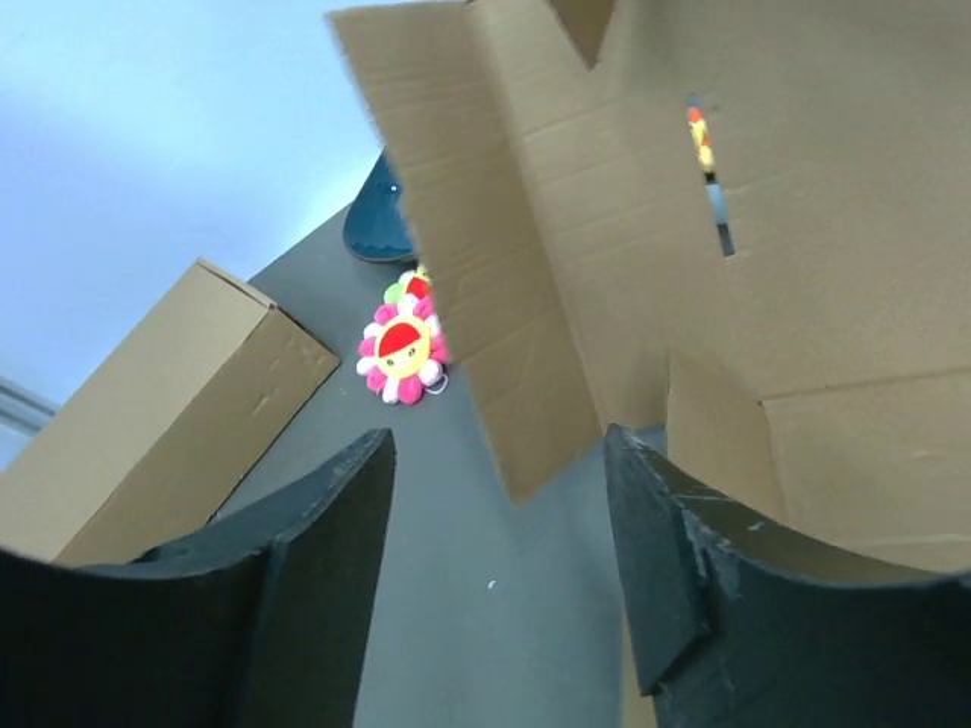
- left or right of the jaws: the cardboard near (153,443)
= left
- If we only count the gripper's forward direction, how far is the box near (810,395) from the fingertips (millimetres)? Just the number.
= 52
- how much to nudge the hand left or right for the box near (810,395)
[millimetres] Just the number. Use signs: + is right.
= 117
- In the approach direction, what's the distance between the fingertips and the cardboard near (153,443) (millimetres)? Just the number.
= 110
